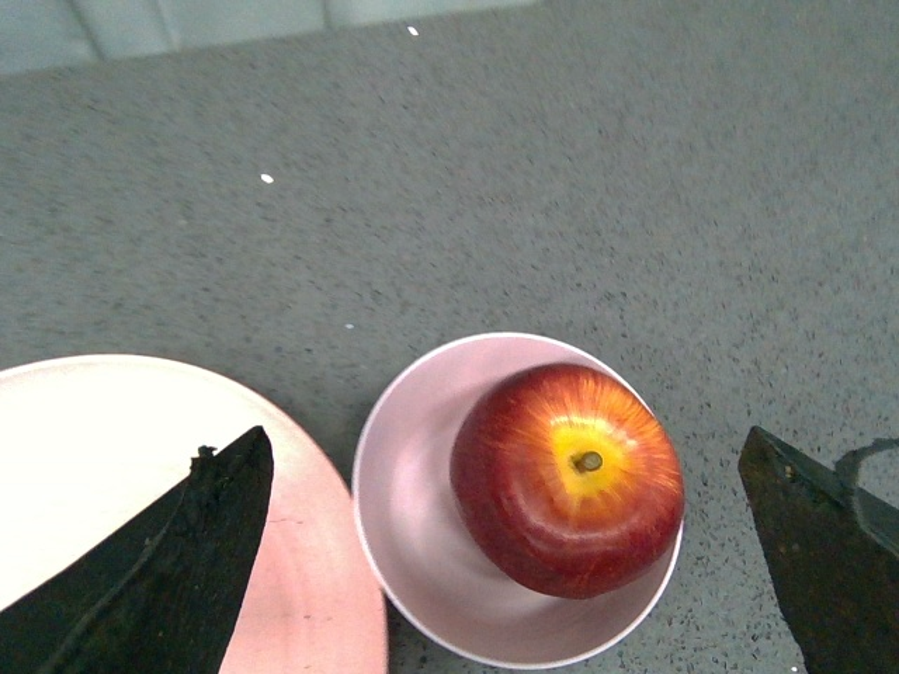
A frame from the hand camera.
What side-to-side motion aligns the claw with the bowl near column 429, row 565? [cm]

1.8 cm left, more or less.

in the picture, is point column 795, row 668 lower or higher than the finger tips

In the picture, point column 795, row 668 appears lower than the finger tips.

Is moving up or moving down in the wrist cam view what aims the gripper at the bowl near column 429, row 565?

Down, in the image.

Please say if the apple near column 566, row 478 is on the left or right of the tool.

right

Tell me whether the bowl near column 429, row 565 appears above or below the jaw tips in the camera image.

The bowl near column 429, row 565 appears below the jaw tips in the camera image.

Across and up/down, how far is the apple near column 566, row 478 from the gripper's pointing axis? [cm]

The gripper should go 2.7 cm right and 5.9 cm down.

